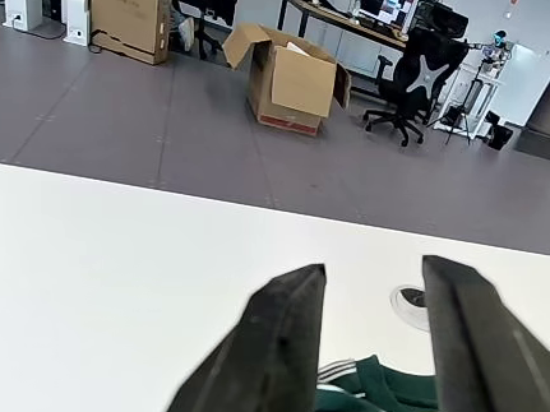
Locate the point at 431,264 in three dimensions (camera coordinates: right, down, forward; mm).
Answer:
(35, 13, 81)

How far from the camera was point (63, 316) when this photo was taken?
0.887 feet

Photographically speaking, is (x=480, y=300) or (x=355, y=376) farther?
(x=355, y=376)

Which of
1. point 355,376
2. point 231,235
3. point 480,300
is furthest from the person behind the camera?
point 231,235

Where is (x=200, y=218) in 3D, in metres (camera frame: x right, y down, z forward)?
(-0.073, 0.014, 0.407)

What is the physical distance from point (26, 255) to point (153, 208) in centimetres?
11.6

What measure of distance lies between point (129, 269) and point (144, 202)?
10.0cm

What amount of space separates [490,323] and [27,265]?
321 millimetres

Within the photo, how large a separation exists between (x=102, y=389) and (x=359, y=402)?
154mm

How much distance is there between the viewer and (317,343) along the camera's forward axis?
0.275 feet

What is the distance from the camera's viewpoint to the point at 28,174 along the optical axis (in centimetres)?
40.2

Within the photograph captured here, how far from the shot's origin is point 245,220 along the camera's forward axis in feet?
1.392

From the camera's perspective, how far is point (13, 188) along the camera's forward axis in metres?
0.377

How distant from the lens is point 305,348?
74mm

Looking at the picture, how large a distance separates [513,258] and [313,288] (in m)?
0.541

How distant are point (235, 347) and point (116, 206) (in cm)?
35.4

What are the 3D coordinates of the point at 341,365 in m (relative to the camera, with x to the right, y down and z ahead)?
(0.048, 0.117, 0.269)

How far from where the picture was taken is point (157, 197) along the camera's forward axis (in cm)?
41.8

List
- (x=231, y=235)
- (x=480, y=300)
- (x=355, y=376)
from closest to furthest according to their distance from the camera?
(x=480, y=300) → (x=355, y=376) → (x=231, y=235)

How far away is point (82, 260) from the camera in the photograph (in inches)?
12.63

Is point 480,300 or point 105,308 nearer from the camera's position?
point 480,300

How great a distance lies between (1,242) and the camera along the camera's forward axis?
0.317 m
